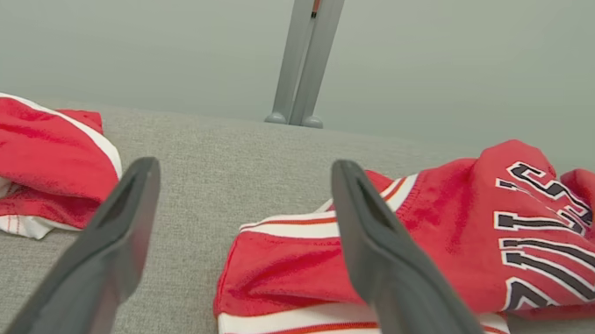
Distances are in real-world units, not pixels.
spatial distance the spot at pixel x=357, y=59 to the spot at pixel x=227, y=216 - 52.7 centimetres.
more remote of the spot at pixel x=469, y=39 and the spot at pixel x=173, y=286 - The spot at pixel x=469, y=39.
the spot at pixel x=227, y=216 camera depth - 28.7 centimetres.
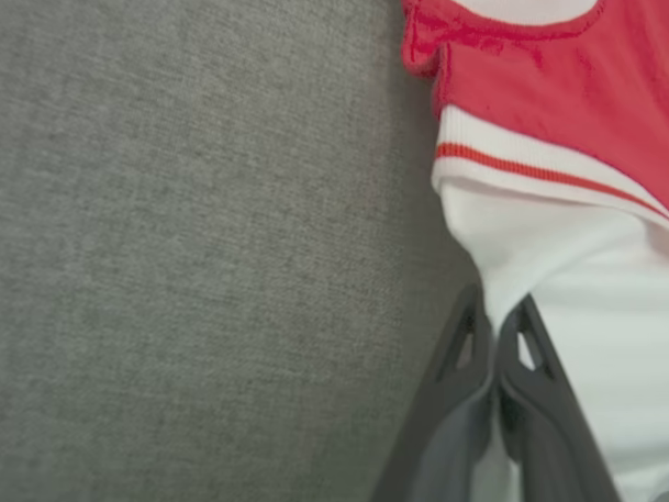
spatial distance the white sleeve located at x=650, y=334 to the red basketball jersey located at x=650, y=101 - 10.8 centimetres.
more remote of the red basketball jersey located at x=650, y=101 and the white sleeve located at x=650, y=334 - The red basketball jersey.
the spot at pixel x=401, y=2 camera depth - 15.9 centimetres.
